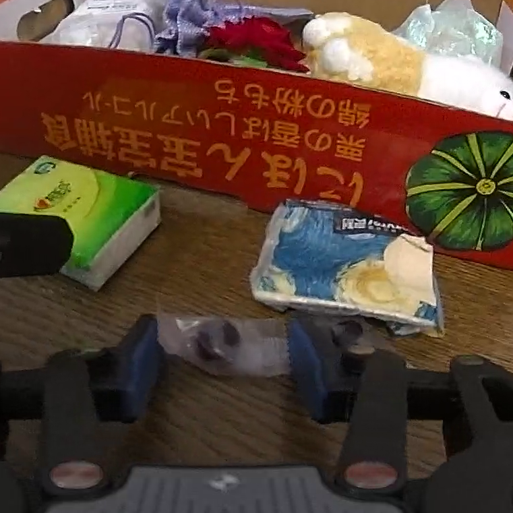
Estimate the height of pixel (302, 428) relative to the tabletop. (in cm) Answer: 0.0
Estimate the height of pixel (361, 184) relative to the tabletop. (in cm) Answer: 3.0
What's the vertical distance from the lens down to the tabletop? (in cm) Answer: 14.9
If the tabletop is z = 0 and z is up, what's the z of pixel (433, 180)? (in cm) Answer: 4.0
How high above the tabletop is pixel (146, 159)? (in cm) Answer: 1.9
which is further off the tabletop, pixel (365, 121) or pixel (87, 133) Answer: pixel (365, 121)
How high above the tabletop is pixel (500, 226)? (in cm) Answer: 2.6
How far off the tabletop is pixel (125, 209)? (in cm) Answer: 2.1
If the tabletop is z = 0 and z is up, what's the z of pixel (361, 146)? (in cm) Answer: 4.8
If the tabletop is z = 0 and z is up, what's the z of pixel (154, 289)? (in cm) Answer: 0.0
